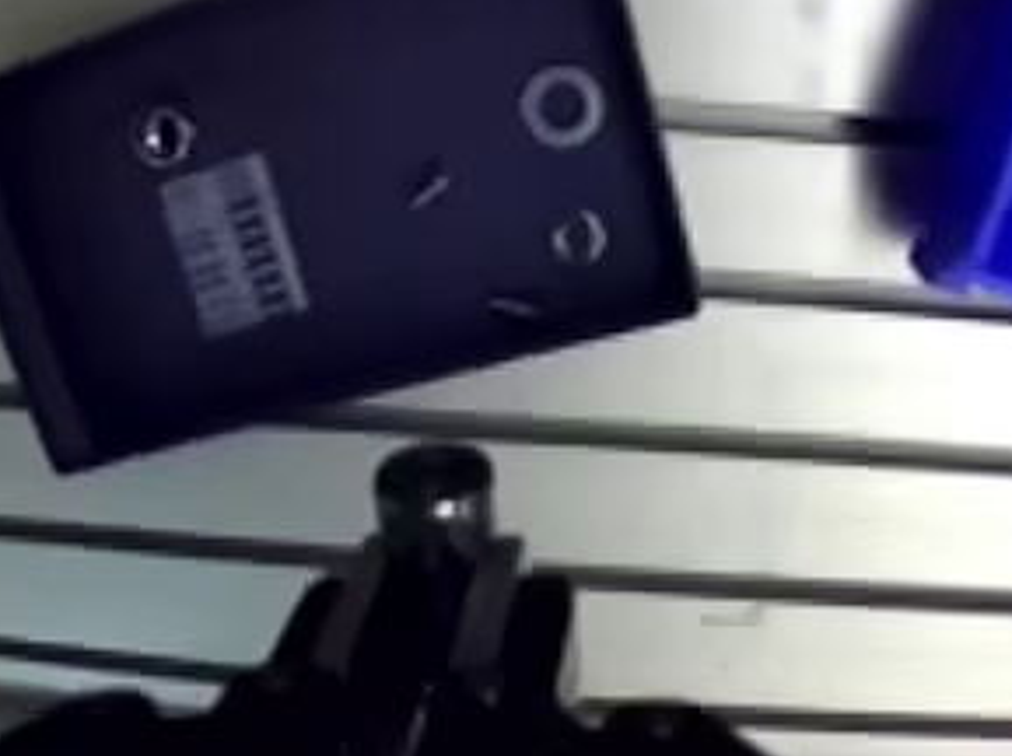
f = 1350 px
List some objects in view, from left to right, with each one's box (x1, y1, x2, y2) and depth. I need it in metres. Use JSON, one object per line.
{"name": "small screw", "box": [133, 105, 196, 168], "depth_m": 0.373}
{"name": "small screw", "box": [550, 210, 609, 266], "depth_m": 0.387}

